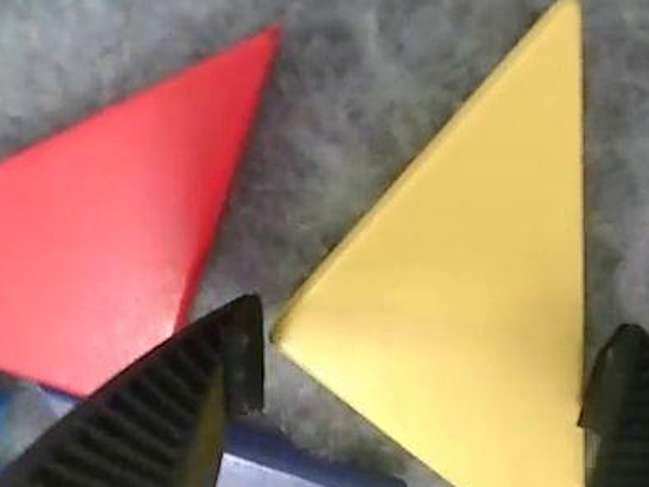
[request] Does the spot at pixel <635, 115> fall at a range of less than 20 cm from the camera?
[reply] yes
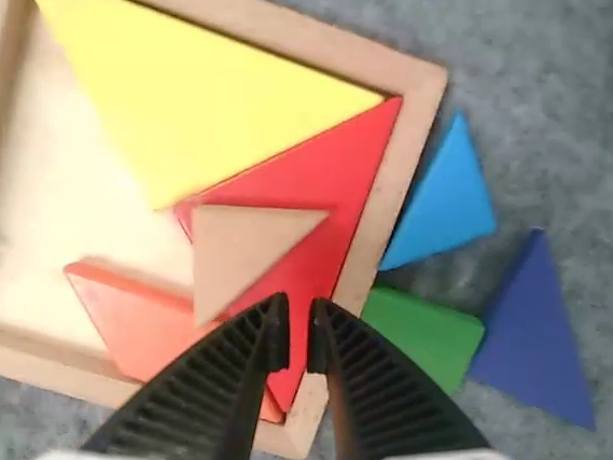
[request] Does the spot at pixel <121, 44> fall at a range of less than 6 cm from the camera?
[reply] no
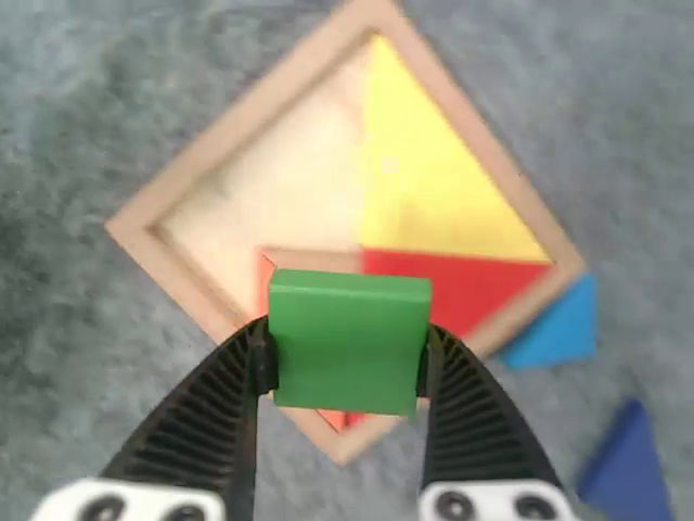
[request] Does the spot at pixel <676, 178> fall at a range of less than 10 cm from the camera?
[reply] no
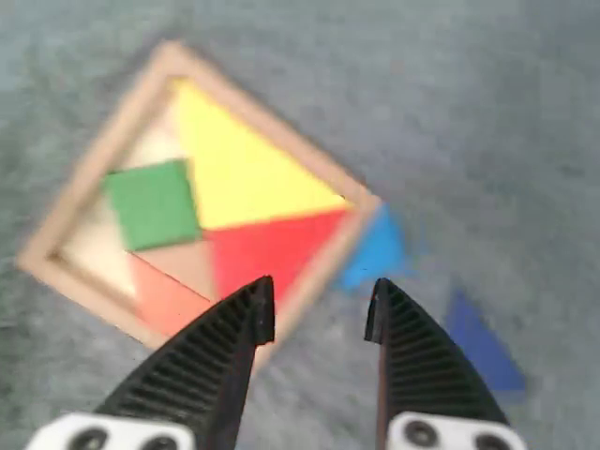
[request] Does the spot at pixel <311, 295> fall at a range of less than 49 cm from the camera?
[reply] yes
